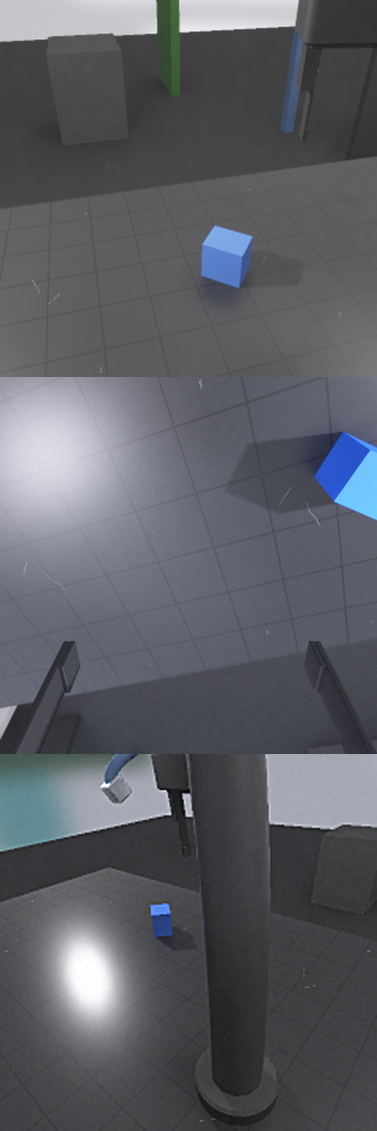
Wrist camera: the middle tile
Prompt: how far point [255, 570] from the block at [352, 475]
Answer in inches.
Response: About 5.2 in.

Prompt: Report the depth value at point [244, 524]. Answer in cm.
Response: About 30.3 cm.

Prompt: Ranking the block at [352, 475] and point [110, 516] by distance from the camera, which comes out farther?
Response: Point [110, 516].

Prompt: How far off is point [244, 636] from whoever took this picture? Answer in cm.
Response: About 38.4 cm.

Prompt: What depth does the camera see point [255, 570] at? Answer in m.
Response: About 0.331 m.

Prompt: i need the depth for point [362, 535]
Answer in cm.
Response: About 30.5 cm.

